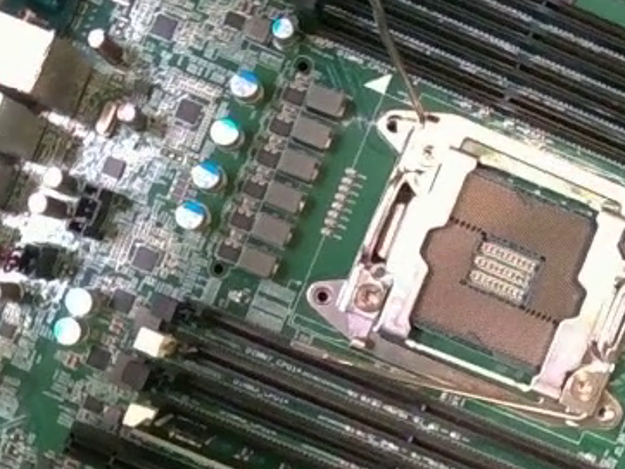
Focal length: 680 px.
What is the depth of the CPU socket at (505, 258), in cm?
20.7
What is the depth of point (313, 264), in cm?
20.7
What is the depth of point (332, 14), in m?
0.202
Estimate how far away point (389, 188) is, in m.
0.200
